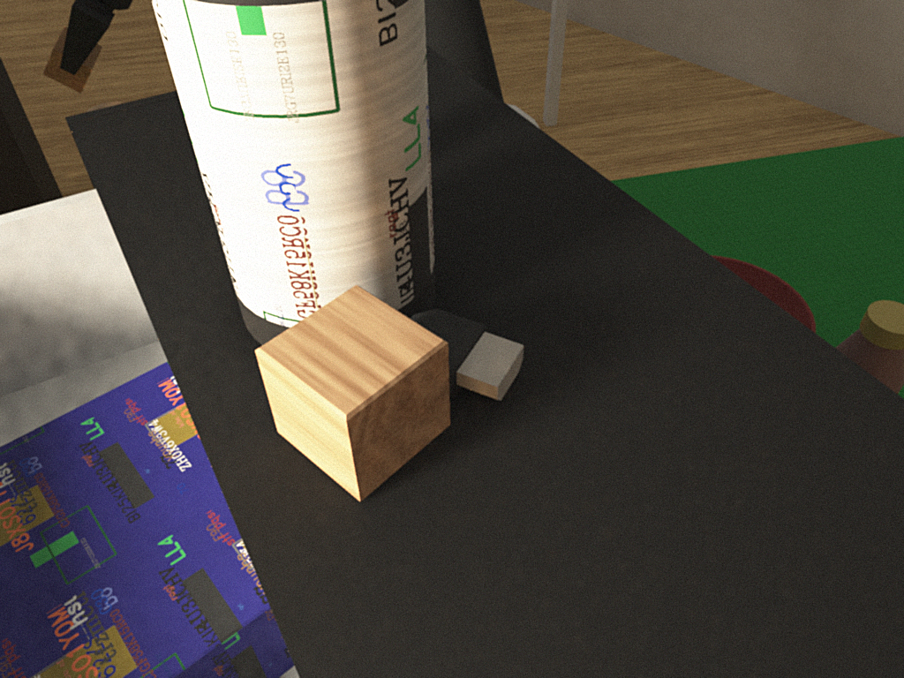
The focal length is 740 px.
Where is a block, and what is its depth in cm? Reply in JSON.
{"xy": [357, 388], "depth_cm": 18.2}
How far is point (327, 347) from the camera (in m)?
0.19
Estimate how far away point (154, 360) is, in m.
0.43
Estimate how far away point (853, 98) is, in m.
2.69
